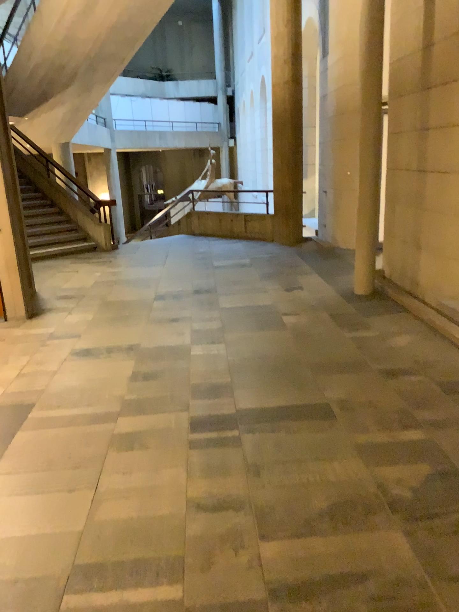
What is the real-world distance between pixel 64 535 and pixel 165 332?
2.70m

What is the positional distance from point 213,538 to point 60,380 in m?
2.14

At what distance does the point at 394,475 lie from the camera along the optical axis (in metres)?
2.52

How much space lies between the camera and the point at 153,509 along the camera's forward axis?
2365 millimetres

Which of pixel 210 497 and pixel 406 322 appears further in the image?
pixel 406 322

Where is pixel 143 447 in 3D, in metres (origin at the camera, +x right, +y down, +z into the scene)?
(-0.48, 0.84, 2.88)

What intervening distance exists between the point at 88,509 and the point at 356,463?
135 centimetres

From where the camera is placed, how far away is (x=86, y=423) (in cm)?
319

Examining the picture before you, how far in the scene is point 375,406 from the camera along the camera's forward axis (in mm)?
3225

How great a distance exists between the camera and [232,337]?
15.1 feet

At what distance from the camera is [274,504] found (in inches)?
92.7

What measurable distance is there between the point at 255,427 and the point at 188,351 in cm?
143

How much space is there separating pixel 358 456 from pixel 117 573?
1.35 m

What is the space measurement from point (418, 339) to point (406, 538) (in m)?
2.52

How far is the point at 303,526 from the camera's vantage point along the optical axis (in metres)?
2.21

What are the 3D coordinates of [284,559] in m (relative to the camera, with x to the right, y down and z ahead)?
(0.22, 1.04, 2.02)

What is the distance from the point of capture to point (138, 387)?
12.1ft

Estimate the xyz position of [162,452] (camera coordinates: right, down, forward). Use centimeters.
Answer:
(-37, 85, 283)

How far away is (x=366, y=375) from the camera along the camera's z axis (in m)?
3.69
